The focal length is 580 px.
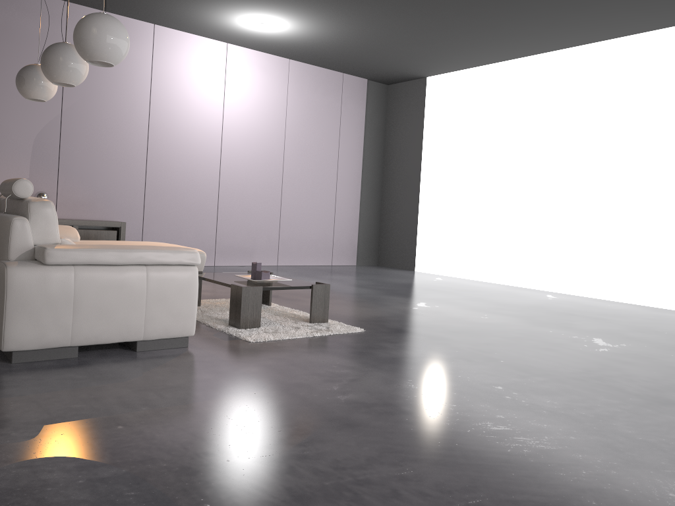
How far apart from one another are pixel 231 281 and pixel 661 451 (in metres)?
2.75

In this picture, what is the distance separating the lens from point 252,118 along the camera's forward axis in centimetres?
810

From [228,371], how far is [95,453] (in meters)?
1.00

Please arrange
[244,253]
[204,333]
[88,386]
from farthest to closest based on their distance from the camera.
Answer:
[244,253] > [204,333] > [88,386]

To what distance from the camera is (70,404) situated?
217 centimetres

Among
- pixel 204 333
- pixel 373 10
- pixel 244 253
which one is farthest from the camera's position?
pixel 244 253

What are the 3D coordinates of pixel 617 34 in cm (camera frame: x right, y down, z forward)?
(315, -213, 657)

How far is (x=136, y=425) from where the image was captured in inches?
78.7

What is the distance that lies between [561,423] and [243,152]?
21.0 feet

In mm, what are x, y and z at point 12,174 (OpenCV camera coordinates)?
(-3516, -533, 6323)

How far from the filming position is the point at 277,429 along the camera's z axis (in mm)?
2042

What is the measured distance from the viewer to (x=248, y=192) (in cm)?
812

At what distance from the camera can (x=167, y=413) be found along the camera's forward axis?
6.99ft

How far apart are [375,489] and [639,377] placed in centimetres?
210

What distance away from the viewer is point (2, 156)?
6.25m

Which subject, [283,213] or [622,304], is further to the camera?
[283,213]

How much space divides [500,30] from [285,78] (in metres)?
3.14

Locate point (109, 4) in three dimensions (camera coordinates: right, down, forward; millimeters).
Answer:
(-2583, -2481, 6603)

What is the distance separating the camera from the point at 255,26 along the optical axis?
7061mm

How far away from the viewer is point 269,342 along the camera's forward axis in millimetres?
3398

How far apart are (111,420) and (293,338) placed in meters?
1.61

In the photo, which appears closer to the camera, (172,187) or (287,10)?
(287,10)

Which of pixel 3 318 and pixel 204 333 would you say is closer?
pixel 3 318
